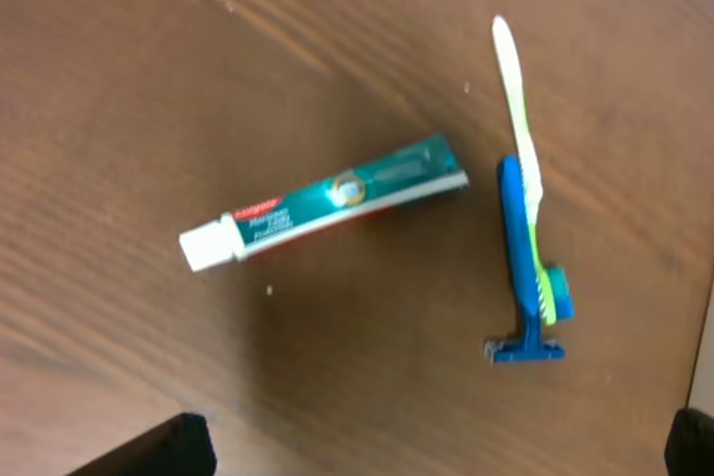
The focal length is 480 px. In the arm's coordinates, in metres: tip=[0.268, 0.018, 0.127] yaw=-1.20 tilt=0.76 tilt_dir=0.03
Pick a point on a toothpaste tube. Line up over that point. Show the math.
Toothpaste tube: pixel (419, 173)
Going straight down, the gripper lands at: (333, 408)
Error right in the picture ≈ 0.035 m
Error up in the picture ≈ 0.116 m
Picture right, in the arm's axes = (cos(yaw), sin(yaw)) = (cos(-1.20), sin(-1.20)) = (0.362, -0.932)
Picture up, in the arm's axes = (-sin(yaw), cos(yaw)) = (0.932, 0.362)
Move = error right × picture right + error up × picture up = 0.035 × (0.362, -0.932) + 0.116 × (0.932, 0.362) = (0.121, 0.009) m
Target = tip + move = (0.268, 0.018) + (0.121, 0.009) = (0.389, 0.027) m
Distance to move = √(0.121² + 0.009²) = 0.121 m
Lined up before moving (within 0.02 m)? 0.121 ≥ 0.02, so no
